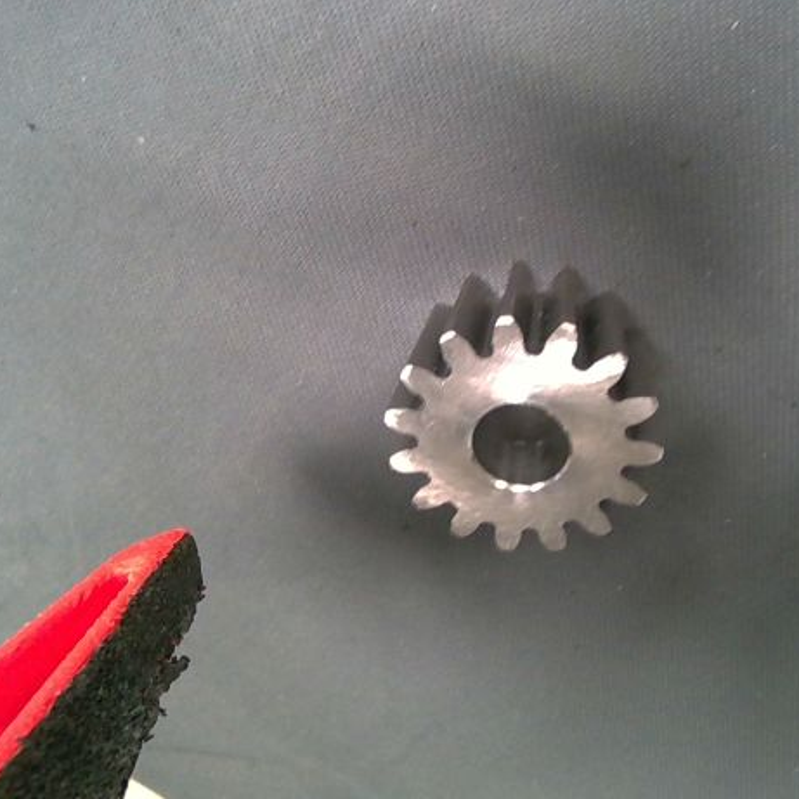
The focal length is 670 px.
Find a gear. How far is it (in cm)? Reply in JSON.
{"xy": [513, 357], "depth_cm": 9.1}
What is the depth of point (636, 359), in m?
0.115
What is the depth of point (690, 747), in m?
0.160
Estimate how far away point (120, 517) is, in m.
0.148
